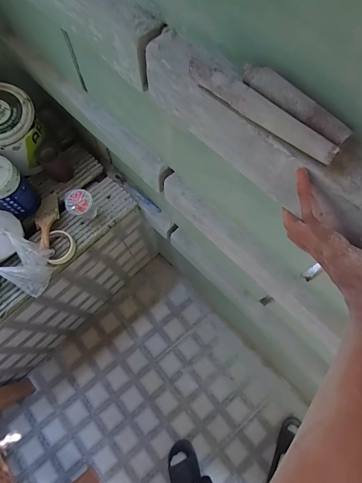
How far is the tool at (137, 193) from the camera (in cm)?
90.6
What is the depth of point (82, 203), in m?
0.80
